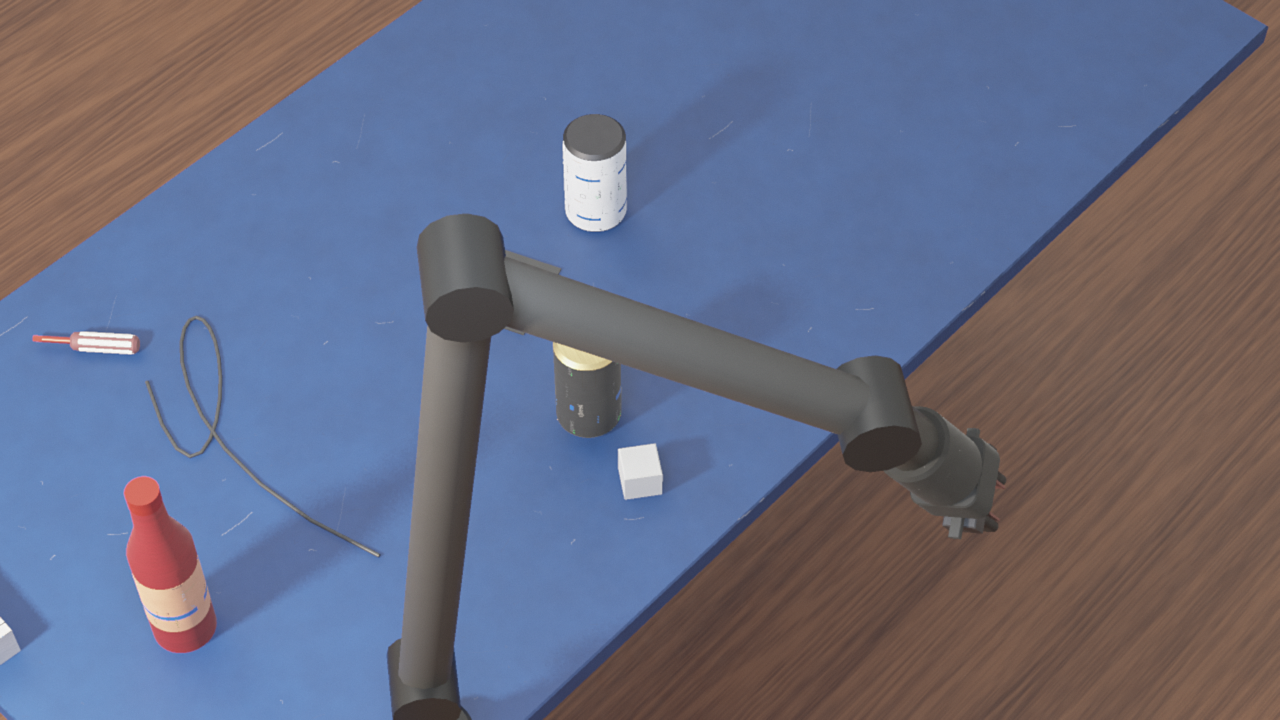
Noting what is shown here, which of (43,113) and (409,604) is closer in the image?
(409,604)

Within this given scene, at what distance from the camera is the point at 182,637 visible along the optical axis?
2.065 m

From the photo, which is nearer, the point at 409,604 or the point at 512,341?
the point at 409,604

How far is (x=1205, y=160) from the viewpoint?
3.371 metres

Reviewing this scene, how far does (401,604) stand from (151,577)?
254mm

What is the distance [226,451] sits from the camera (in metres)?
2.220

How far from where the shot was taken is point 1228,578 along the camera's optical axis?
9.614ft

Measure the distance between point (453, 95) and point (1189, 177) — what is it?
1333 mm

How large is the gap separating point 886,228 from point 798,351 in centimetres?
19.5

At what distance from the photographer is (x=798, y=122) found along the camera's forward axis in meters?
2.493

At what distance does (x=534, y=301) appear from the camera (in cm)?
149.3

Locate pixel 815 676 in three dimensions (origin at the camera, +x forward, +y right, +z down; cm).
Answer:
(284.2, 22.4, 40.5)

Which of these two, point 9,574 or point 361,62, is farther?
point 361,62

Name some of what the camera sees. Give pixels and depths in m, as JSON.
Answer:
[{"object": "can", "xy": [595, 172], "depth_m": 2.315}]

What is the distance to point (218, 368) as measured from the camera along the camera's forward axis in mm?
2282

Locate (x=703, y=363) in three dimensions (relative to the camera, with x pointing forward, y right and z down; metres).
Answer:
(1.553, 0.044, 0.002)

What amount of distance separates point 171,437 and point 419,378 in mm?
256

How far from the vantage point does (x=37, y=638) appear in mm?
2097
